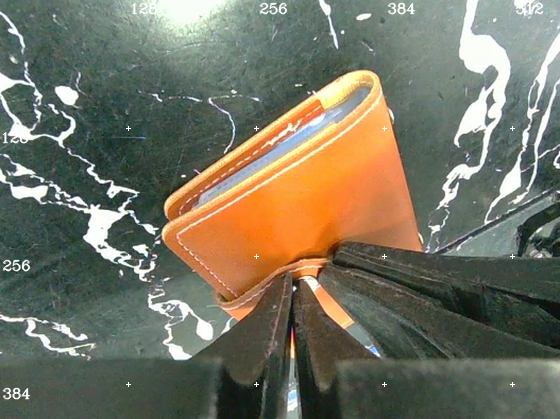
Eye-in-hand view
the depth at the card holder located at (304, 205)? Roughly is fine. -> 13 centimeters.
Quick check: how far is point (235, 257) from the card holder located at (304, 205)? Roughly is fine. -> 3 centimeters.
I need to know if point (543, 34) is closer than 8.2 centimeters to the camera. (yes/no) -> No.
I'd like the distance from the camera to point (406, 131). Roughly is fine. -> 15 centimeters.
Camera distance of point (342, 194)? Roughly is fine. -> 14 centimeters.
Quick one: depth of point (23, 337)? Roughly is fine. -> 14 centimeters.
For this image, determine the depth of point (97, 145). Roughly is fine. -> 11 centimeters.
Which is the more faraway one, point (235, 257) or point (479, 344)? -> Point (235, 257).
